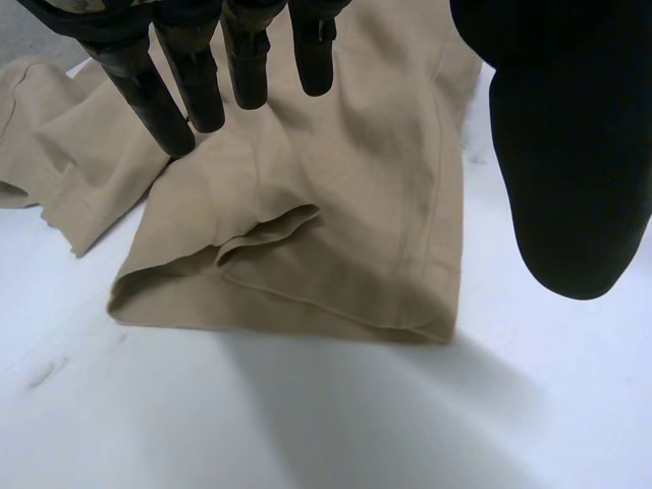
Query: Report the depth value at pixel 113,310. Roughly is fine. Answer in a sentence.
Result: The scene depth at pixel 113,310 is 260 millimetres.
